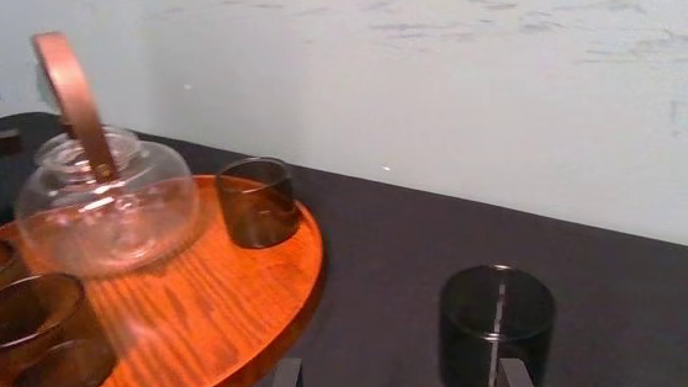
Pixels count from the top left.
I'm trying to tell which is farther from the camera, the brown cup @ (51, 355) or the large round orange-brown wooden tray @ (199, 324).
the large round orange-brown wooden tray

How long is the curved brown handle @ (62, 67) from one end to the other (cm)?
11.0 cm

